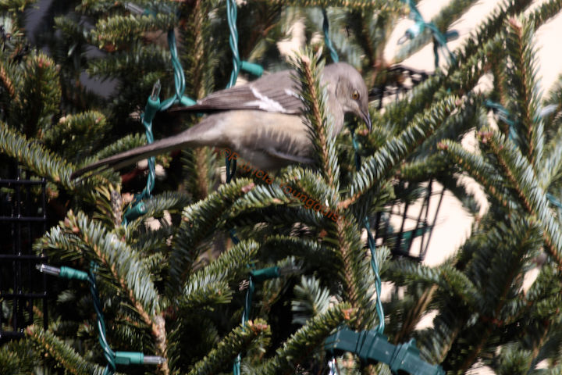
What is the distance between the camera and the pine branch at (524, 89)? 62.2 cm
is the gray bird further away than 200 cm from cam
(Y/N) N
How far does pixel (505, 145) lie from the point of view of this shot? 59.7 cm
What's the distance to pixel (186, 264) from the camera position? 62.4 cm
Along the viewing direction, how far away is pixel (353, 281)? 62.8 cm
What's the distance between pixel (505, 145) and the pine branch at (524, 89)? 4.9 cm
